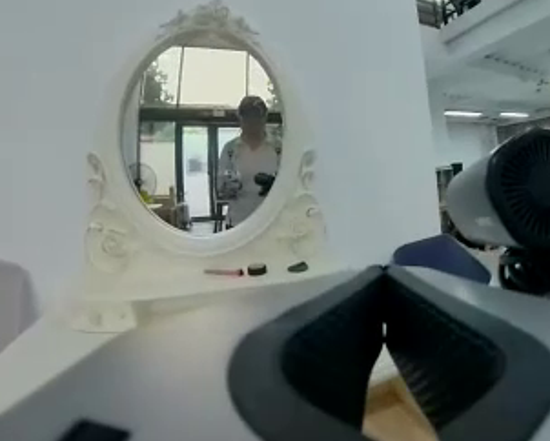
Of pixel column 254, row 148 and pixel column 432, row 51, the more remote from the camera is pixel column 432, row 51.
Of pixel column 141, row 33 and pixel column 545, row 0, the more remote from the camera is pixel column 545, row 0.
Looking through the camera, pixel column 283, row 144 is about 30.6 inches away.
Measured in 3D, the distance from pixel column 283, row 144 to pixel column 175, row 101 is 12.9 inches.
The z-distance from the camera to pixel column 173, row 266 is 31.0 inches.
